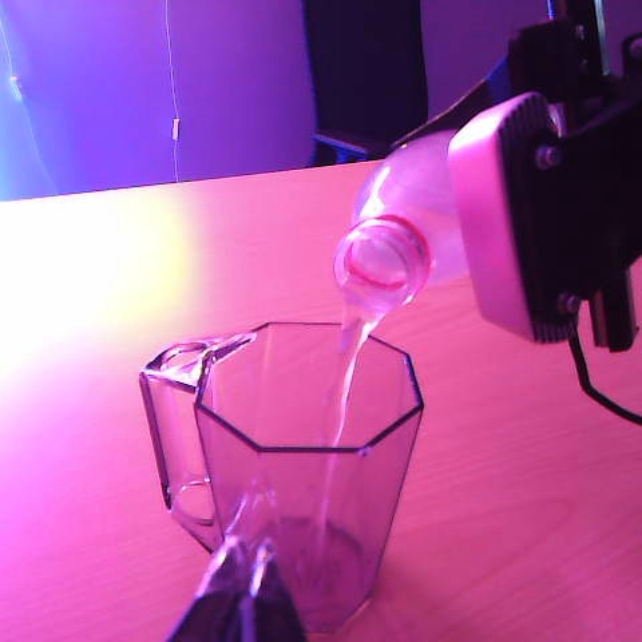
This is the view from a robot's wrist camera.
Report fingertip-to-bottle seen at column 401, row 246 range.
About 14.4 cm

